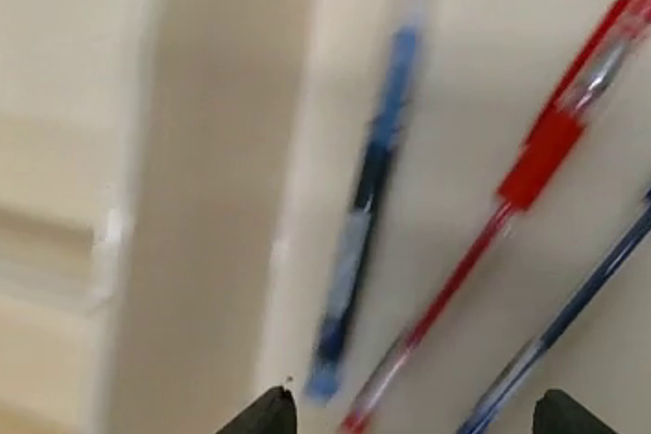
> Could you tell me how far to the left or right the blue pen at (367,189) is from the fingers? Tell me briefly.
My estimate is 1.4 cm to the left.
> Report the depth value at the blue pen at (367,189). Tell me briefly.
The blue pen at (367,189) sits about 21.4 cm away.
> What's the remaining forward stroke to the red pen at (519,198)? Tell me briefly.
Still 7.0 cm.
> Sighting down the gripper, is the cream tray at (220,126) within 3 cm of that line? True or false?
False.
